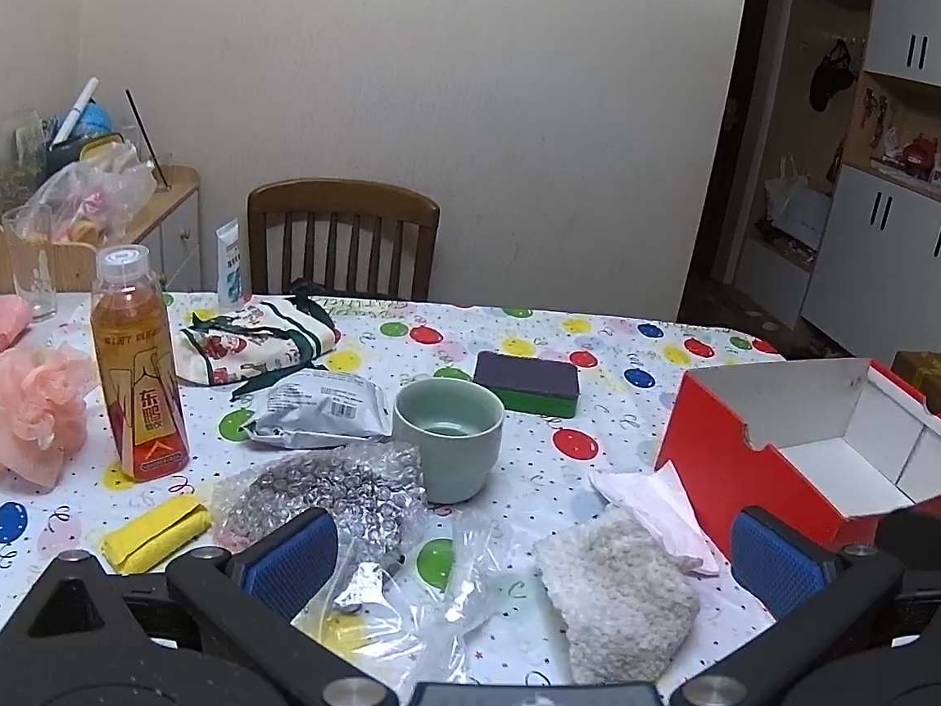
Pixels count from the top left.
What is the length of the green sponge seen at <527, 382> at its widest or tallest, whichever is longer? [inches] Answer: It comes to about 4.1 inches.
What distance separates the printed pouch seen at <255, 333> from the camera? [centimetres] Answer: I'd say 59.1 centimetres.
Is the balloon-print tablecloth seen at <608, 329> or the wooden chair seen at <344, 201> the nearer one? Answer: The balloon-print tablecloth is the nearer one.
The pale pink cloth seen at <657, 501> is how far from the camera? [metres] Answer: That's 0.499 metres.
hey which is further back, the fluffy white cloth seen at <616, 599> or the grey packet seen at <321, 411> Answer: The grey packet is more distant.
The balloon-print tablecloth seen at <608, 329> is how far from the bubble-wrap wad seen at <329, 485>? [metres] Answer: Around 0.494 metres.
